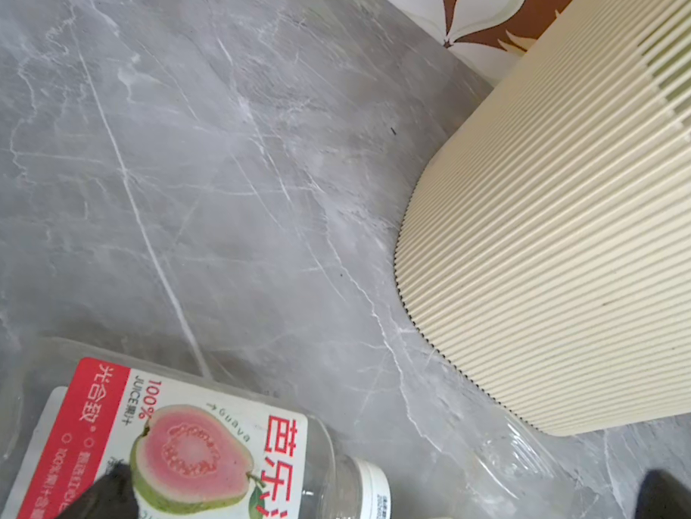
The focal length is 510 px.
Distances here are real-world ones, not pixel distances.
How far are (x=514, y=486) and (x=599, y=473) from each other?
0.317 ft

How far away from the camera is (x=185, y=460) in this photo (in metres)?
0.192

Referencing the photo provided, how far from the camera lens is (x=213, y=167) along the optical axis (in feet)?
1.017

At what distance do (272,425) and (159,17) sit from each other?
0.264 metres

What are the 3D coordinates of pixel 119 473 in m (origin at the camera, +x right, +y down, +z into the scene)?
(-0.040, 0.036, 0.099)

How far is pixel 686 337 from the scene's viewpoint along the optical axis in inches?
9.70

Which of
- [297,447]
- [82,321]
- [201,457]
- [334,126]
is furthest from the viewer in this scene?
[334,126]

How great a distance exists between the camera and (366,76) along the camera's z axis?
1.435 ft

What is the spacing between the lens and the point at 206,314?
0.888 ft

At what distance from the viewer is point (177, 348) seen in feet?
0.838

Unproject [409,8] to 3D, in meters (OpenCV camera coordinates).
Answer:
(0.073, -0.268, 0.555)

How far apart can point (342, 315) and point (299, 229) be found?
0.057 meters

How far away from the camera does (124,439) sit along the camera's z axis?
0.612 ft

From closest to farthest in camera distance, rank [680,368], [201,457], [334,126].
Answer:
[201,457]
[680,368]
[334,126]

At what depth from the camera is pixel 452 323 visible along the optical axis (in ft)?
1.052

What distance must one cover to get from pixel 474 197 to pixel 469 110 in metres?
0.245

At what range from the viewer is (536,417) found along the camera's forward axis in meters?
0.351

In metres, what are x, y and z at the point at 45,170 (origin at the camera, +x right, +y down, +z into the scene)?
(-0.145, -0.042, 0.257)

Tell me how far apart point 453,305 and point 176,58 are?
231mm

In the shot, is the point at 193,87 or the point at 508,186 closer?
the point at 508,186

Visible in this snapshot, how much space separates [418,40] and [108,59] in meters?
0.323

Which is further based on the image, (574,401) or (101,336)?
(574,401)

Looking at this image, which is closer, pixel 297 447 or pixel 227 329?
pixel 297 447
